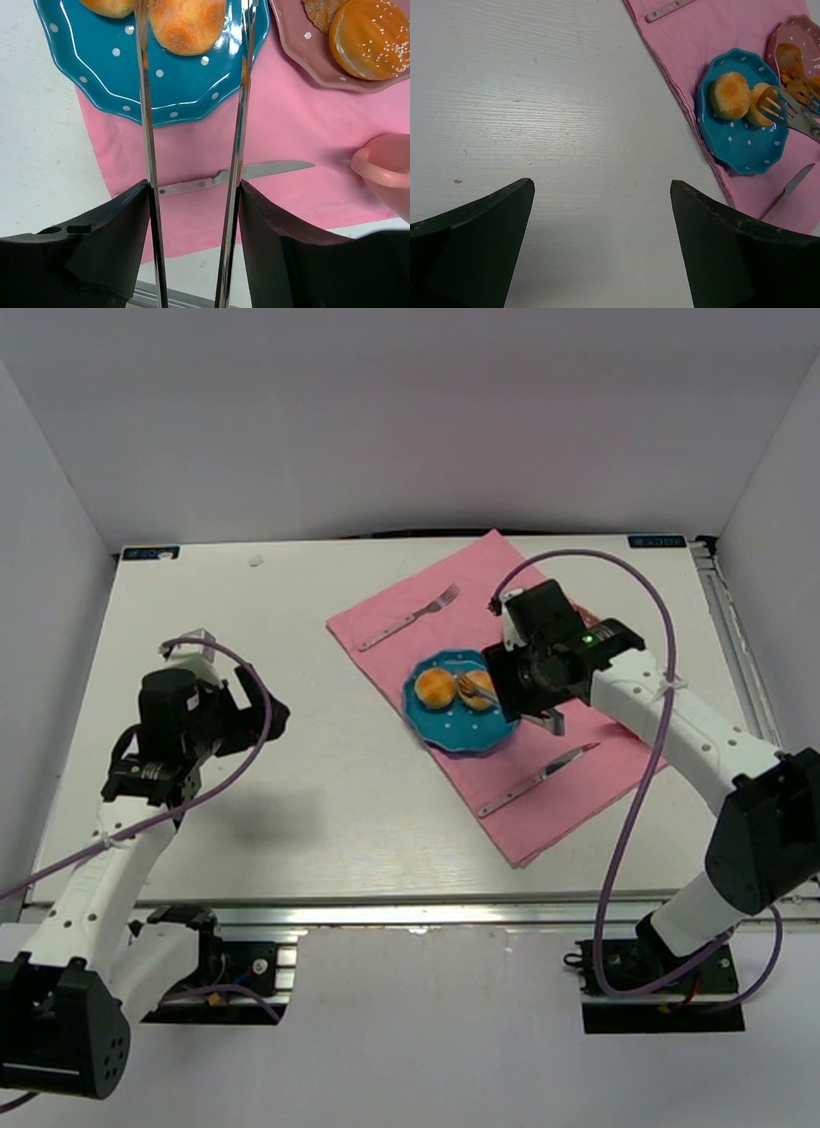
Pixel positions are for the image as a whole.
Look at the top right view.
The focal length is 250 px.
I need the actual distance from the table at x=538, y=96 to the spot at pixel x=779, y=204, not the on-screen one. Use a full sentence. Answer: The Euclidean distance from the table at x=538, y=96 to the spot at pixel x=779, y=204 measures 431 mm.
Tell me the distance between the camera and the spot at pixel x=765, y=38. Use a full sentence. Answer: The distance from the camera to the spot at pixel x=765, y=38 is 445 mm.
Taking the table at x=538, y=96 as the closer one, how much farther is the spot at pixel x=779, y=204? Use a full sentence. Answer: Relative to the camera, the spot at pixel x=779, y=204 is deeper than the table at x=538, y=96 by 147 mm.
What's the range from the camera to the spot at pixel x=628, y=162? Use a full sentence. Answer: In camera coordinates, the spot at pixel x=628, y=162 has a depth of 324 mm.
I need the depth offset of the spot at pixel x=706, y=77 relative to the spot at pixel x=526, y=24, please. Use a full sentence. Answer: With the spot at pixel x=526, y=24 set to zero depth, the spot at pixel x=706, y=77 sits at 70 mm.
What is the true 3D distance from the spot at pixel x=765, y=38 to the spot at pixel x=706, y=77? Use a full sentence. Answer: The distance from the spot at pixel x=765, y=38 to the spot at pixel x=706, y=77 is 195 mm.
